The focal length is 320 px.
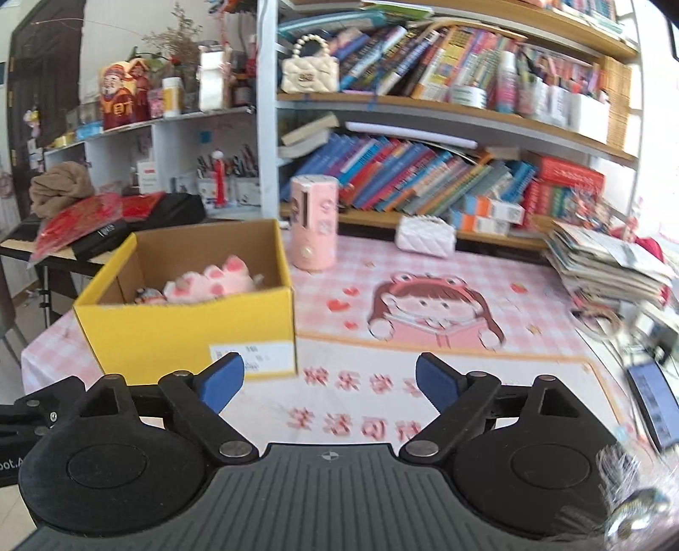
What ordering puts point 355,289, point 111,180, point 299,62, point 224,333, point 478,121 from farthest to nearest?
point 111,180 → point 478,121 → point 299,62 → point 355,289 → point 224,333

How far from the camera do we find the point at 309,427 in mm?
287

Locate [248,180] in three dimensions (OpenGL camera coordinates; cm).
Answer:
(-23.8, 30.2, -88.7)

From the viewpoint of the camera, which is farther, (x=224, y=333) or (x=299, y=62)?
(x=299, y=62)

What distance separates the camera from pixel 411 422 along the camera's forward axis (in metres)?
0.29

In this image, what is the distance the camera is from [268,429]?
0.926 feet

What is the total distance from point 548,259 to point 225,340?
0.68m

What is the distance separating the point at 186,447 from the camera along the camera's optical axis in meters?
0.05

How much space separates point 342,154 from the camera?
725 mm

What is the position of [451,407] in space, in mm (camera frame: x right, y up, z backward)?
(31, -31, -71)

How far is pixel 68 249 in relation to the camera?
626 millimetres

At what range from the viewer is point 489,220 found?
2.158 ft

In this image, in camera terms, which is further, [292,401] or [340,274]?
[340,274]

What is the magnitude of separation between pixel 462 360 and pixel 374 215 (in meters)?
0.47

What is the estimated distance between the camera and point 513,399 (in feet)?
0.26

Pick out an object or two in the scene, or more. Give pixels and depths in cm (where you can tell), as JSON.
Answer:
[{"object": "bookshelf", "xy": [424, 105], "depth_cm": 56.9}, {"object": "pink cylinder", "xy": [314, 225], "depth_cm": 52.6}, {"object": "white quilted purse", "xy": [425, 235], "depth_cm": 61.5}, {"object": "plush pig", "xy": [212, 284], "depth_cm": 33.7}, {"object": "phone", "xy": [654, 403]}, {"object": "box", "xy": [187, 326], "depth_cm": 28.7}]

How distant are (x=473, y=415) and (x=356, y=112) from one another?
77.7 centimetres

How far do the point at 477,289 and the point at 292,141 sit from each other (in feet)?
1.72
